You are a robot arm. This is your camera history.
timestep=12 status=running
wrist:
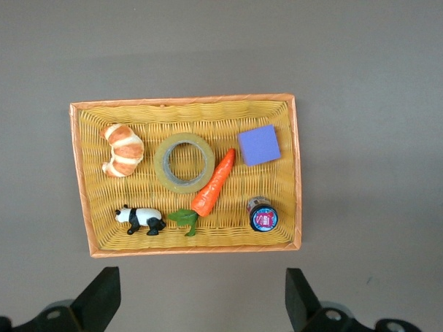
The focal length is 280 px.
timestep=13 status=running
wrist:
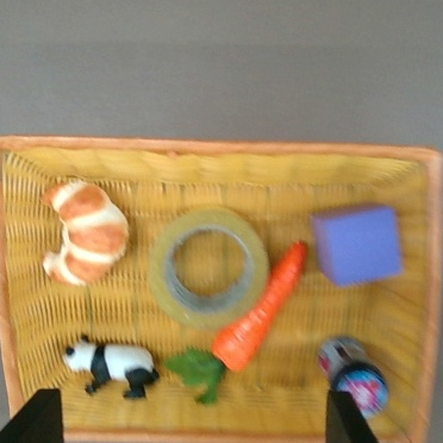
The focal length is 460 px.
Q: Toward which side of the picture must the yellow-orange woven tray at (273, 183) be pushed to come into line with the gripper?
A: Left.
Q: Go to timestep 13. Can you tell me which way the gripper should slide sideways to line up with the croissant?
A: Left.
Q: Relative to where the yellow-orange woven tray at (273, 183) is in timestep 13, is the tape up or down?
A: Down.
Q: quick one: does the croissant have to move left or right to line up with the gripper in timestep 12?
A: Right.
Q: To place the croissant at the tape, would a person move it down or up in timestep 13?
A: Down.
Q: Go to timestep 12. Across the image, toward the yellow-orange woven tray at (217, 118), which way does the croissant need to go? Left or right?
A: Right.
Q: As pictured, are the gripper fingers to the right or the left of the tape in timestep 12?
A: Right.
